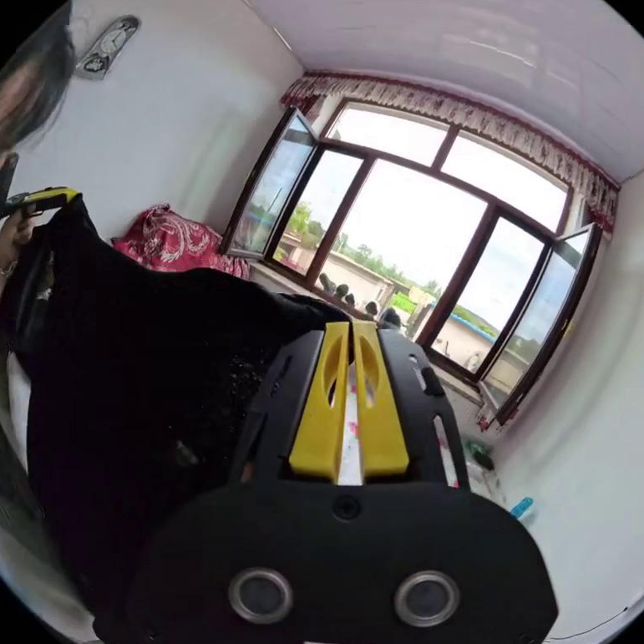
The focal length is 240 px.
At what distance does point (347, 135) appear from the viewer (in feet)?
5.730

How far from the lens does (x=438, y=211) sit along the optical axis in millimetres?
1552

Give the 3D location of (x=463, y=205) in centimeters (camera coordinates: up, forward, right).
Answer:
(88.8, 145.6, 105.5)

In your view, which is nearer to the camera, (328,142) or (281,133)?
(281,133)

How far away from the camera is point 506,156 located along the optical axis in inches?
47.50

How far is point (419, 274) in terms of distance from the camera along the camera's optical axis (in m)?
1.687

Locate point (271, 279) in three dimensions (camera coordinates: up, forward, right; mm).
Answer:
(359, 1956, -426)

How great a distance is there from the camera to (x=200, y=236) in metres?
1.561

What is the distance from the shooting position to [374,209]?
1.767m

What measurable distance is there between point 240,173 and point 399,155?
1.414m

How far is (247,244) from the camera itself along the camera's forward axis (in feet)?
6.361

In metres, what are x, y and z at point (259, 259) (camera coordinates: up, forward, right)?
(0.590, 2.154, -0.596)

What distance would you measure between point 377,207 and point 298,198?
737 millimetres

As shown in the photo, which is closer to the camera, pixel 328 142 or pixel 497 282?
pixel 497 282

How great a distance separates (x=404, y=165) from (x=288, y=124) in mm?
949

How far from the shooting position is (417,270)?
169.3 cm

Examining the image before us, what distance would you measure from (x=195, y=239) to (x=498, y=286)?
2.260 m

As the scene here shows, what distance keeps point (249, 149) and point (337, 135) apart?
810 millimetres

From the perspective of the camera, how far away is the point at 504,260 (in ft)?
4.573

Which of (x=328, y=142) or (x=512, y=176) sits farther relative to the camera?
(x=328, y=142)

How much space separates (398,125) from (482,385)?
2.253m
